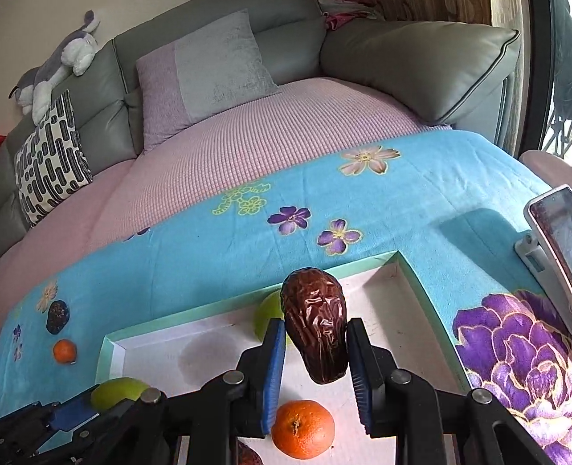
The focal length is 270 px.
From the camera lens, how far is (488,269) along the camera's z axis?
0.593ft

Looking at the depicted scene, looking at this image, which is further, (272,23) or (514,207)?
(272,23)

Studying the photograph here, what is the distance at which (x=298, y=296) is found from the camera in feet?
0.378

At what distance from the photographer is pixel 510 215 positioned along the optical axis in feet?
0.692

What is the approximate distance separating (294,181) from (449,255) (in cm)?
21.0

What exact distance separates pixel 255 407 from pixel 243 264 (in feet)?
0.680

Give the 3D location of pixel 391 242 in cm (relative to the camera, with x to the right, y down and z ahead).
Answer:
(9.6, 0.8, 23.5)

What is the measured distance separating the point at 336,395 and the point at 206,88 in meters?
0.731

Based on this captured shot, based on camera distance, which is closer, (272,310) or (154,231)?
(272,310)

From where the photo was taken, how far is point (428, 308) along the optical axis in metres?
0.158

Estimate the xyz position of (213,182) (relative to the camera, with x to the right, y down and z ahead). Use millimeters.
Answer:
(-119, -82, 434)

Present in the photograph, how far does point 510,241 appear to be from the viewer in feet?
0.637

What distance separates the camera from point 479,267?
0.607 ft

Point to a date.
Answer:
(316, 328)

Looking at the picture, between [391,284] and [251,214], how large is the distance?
0.184 metres

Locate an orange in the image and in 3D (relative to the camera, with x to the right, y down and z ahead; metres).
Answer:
[303,429], at (0.007, 0.108, 0.122)

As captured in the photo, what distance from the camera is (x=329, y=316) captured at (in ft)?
0.361

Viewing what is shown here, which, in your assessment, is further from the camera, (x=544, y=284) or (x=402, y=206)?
(x=402, y=206)

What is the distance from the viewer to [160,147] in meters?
0.653
